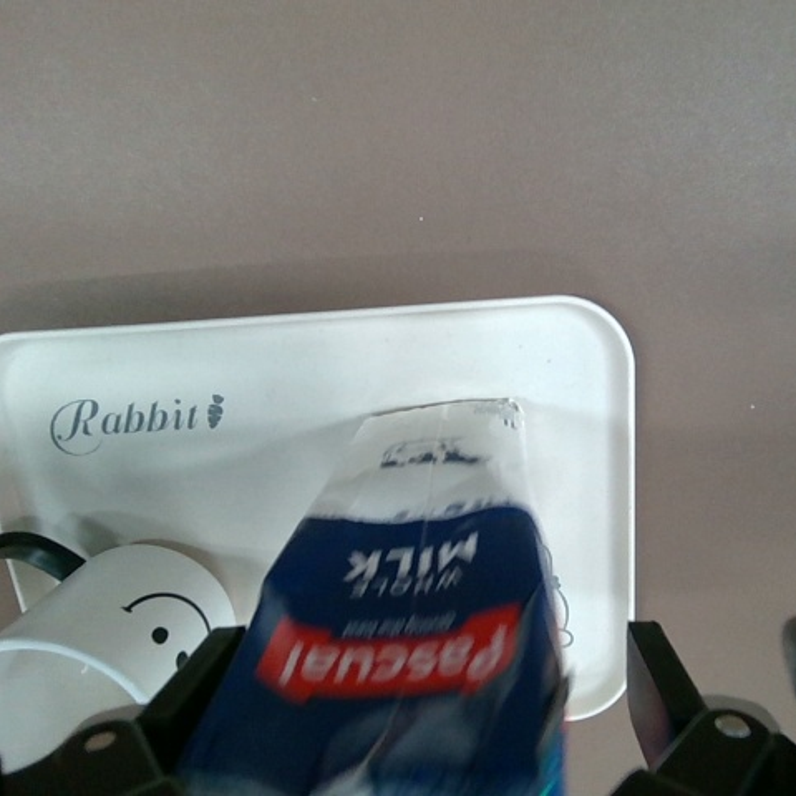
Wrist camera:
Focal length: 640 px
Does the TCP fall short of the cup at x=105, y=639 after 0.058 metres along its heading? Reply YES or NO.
YES
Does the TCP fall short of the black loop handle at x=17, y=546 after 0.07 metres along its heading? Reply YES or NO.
YES
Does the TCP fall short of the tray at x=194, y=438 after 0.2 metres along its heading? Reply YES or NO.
NO
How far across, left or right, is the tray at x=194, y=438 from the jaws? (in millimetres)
left 123 millimetres
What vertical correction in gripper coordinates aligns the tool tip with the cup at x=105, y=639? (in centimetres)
down 4.3 centimetres
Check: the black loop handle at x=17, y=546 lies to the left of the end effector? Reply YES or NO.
YES
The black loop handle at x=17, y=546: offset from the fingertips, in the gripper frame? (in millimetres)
left 201 millimetres; down 23 millimetres; forward 130 millimetres
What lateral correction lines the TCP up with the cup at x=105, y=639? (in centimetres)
left 13.4 centimetres
